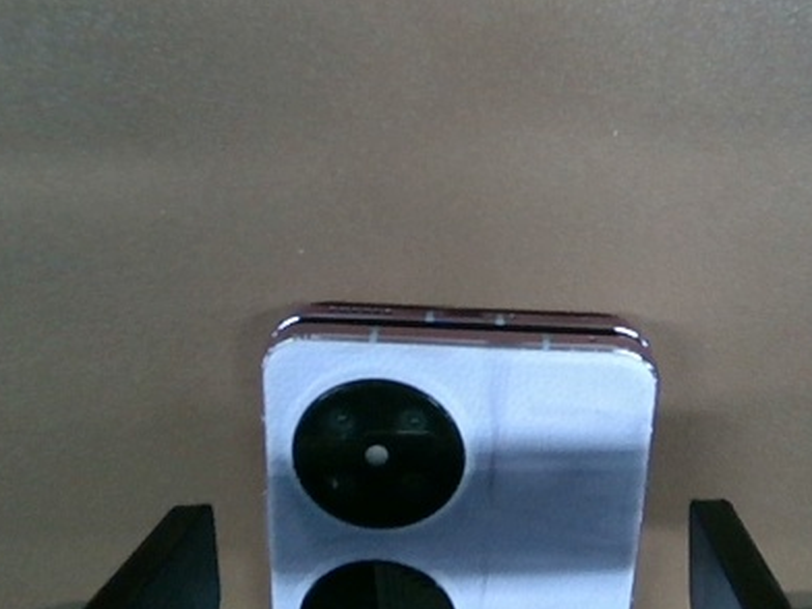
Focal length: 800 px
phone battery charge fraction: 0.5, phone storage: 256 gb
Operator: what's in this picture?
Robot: a folded white flip phone with round black camera areas lies on a plain brownish surface, with two dark gripper tips at the bottom edge.
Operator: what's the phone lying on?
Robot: a plain brownish surface
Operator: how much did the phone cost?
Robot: can't tell from the photo
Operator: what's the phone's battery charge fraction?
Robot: the phone's battery charge fraction is 0.5.
